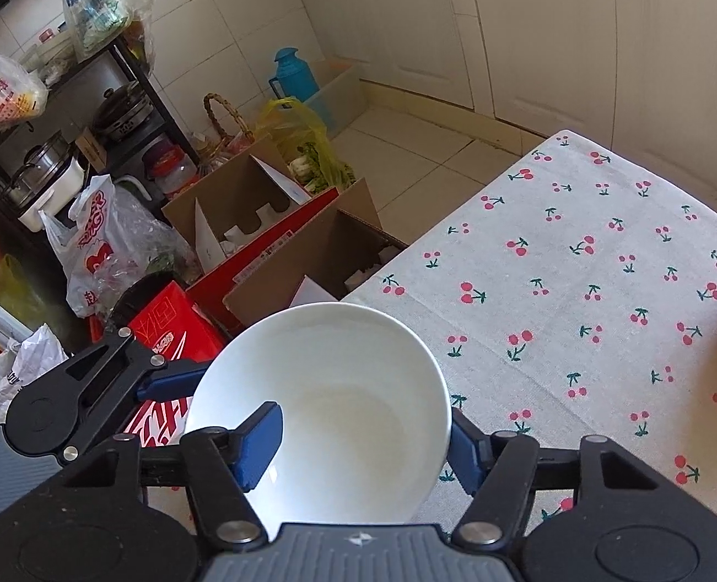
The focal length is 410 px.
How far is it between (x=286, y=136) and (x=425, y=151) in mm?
441

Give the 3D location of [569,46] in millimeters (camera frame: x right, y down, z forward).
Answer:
(458, -548, 699)

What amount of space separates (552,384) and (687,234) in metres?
0.143

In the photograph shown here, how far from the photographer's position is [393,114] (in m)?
1.428

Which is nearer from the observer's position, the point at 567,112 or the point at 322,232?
the point at 322,232

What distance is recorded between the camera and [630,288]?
0.636 ft

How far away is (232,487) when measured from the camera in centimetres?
6.7

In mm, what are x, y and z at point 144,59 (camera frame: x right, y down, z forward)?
(-588, -651, 892)

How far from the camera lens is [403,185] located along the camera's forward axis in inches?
46.53

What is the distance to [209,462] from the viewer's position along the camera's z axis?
0.077 meters

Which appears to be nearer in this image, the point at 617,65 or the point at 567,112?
the point at 617,65

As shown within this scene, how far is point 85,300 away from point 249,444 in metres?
1.148

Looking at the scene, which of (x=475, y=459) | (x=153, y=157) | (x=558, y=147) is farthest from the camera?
(x=153, y=157)

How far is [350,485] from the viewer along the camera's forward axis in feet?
0.474

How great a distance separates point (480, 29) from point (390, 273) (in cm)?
95.0

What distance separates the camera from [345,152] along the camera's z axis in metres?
1.379

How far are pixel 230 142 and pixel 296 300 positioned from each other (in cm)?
67.2

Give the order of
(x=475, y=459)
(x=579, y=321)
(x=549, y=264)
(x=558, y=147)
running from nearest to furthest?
1. (x=475, y=459)
2. (x=579, y=321)
3. (x=549, y=264)
4. (x=558, y=147)

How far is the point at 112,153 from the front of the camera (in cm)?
107.5

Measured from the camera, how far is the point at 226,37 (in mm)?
1262

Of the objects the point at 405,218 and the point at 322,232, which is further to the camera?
the point at 405,218

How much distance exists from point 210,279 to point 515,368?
532mm

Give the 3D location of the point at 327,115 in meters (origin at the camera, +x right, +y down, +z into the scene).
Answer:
(-0.112, -0.638, 1.398)
